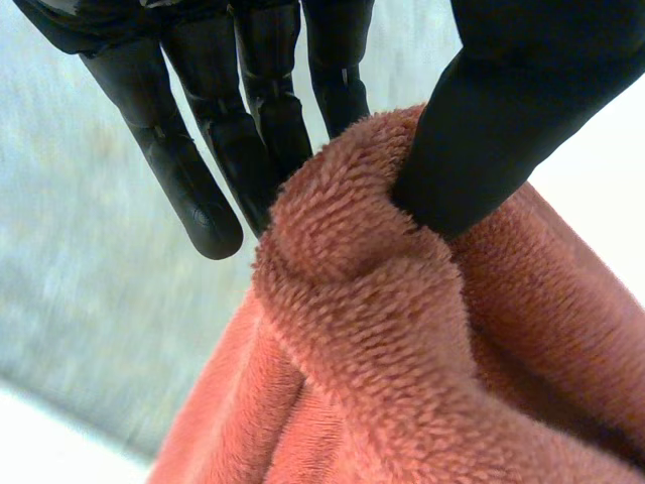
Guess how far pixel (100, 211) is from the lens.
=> Approx. 0.562m
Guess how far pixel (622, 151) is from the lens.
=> Approx. 0.326m
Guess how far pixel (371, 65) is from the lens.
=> Approx. 0.609m
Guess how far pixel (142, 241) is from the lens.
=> Approx. 0.577m
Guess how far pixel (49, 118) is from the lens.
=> Approx. 0.527m
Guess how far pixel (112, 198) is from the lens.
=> Approx. 0.560m
